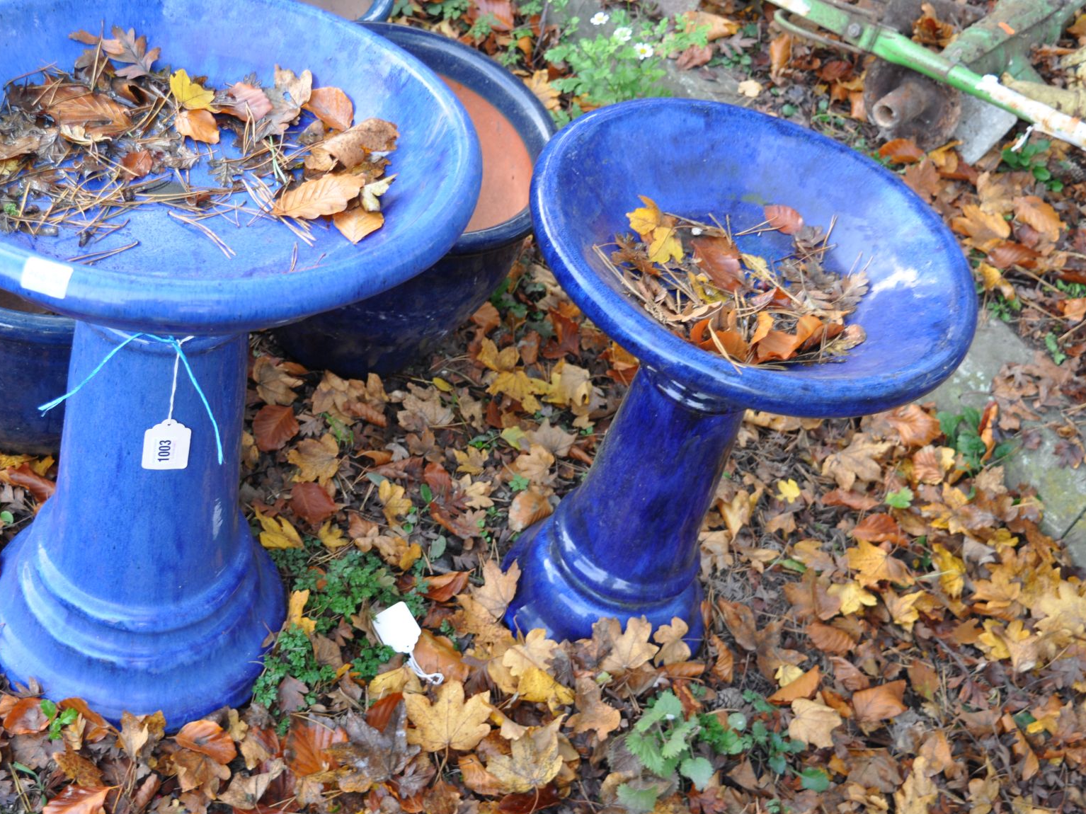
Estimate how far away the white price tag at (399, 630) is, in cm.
235.7
